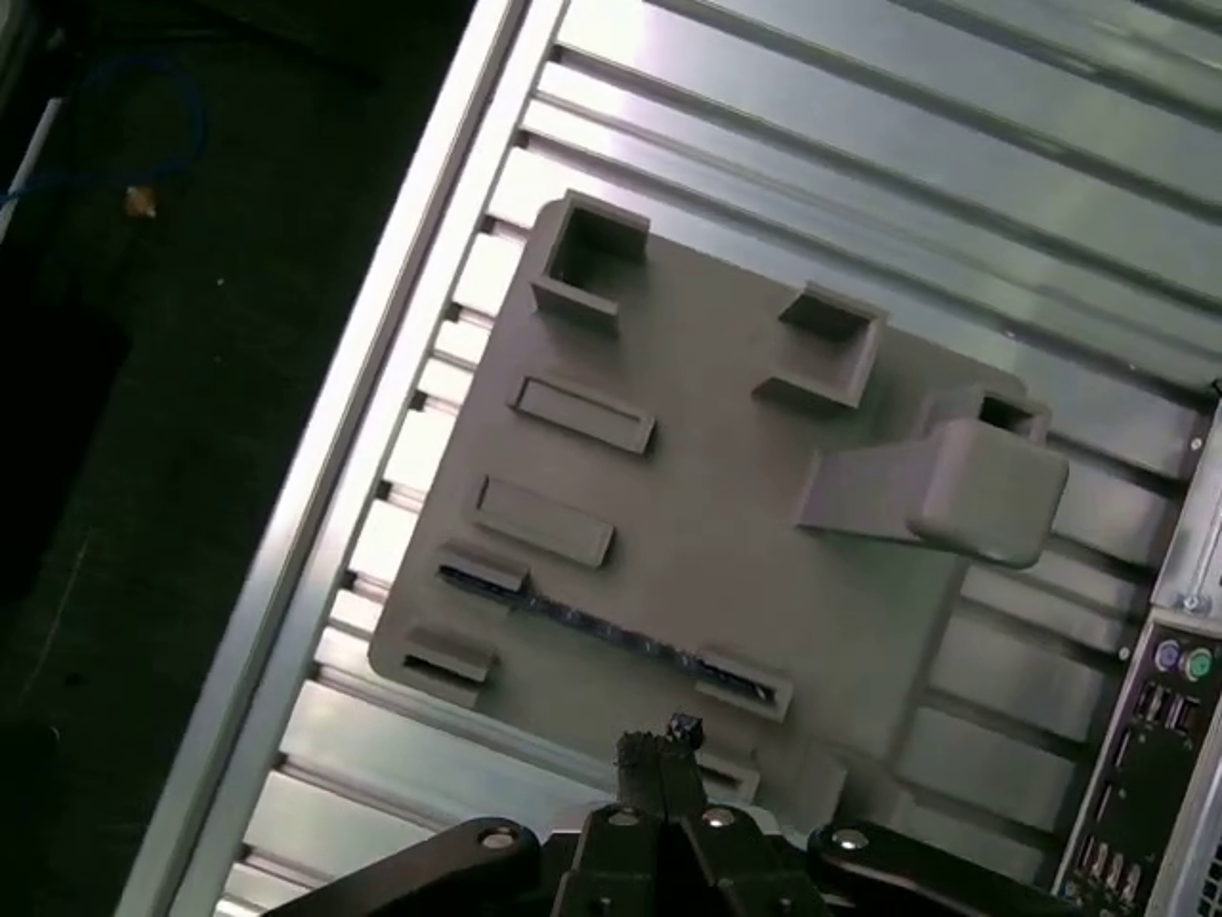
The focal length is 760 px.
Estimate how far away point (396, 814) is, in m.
0.31
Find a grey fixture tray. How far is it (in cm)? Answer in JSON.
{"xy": [684, 438], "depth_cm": 30.8}
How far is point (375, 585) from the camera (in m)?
0.31
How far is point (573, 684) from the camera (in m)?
0.30
